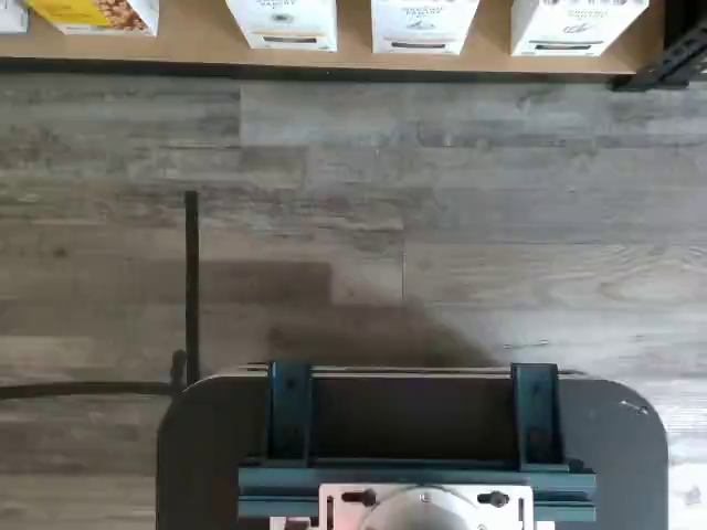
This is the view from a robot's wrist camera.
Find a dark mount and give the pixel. column 409, row 441
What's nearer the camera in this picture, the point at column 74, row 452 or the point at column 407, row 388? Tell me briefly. That would be the point at column 407, row 388.
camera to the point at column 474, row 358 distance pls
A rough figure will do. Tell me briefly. Somewhere near 985 mm.
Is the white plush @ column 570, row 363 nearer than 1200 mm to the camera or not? This photo doesn't show any white plush.
